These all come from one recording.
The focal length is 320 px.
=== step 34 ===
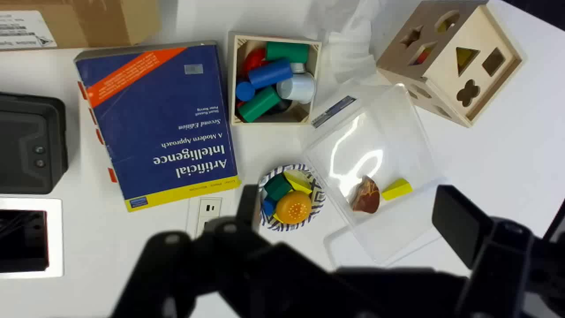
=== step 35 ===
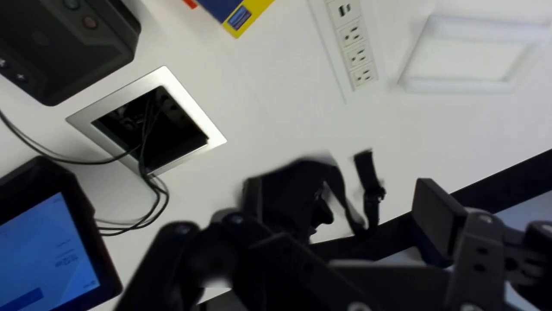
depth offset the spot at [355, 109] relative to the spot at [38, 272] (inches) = 5
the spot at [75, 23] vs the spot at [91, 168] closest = spot at [75, 23]
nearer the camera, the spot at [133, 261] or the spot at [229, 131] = spot at [229, 131]
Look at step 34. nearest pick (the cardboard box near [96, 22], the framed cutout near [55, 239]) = cardboard box
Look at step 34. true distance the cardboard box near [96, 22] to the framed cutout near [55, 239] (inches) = 15
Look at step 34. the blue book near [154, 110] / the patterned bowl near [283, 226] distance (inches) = 12
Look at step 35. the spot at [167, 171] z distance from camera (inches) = 22
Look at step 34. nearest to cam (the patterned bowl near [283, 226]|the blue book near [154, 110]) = blue book
